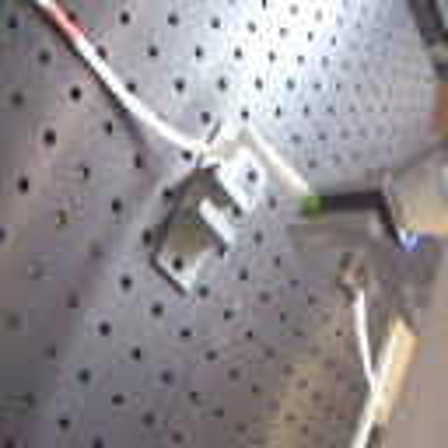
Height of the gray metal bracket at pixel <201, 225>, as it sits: 0.029 metres
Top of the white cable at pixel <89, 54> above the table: 0.043 metres
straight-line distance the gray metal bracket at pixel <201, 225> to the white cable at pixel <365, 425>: 0.271 metres
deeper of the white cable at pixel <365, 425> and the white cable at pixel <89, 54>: the white cable at pixel <365, 425>
